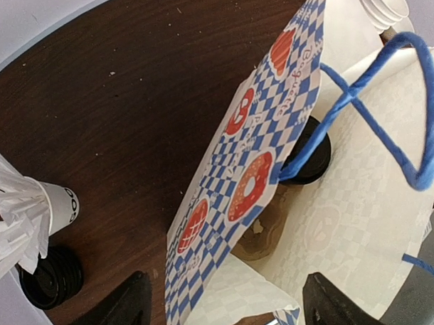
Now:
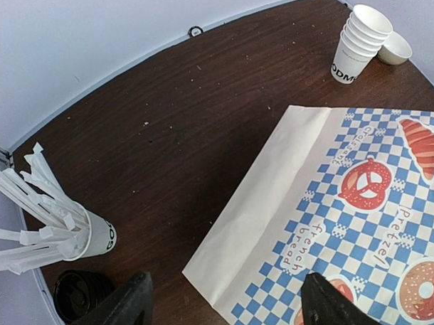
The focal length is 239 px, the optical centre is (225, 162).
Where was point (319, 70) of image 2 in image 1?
hidden
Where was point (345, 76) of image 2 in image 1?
hidden
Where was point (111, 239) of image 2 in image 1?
[73, 211]
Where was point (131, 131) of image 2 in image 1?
[95, 82]
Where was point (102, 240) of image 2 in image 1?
[65, 215]
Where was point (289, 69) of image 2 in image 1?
[283, 25]
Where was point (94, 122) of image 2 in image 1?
[52, 70]
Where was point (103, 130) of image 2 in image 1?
[63, 80]
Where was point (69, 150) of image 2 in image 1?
[24, 104]
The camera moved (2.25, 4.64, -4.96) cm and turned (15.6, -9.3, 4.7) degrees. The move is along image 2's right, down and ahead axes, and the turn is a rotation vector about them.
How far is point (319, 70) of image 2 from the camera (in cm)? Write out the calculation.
In image 1: hidden, so can't triangulate
Depth ≈ 50.8 cm
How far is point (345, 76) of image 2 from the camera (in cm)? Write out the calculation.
In image 1: hidden, so can't triangulate
Depth ≈ 47.1 cm
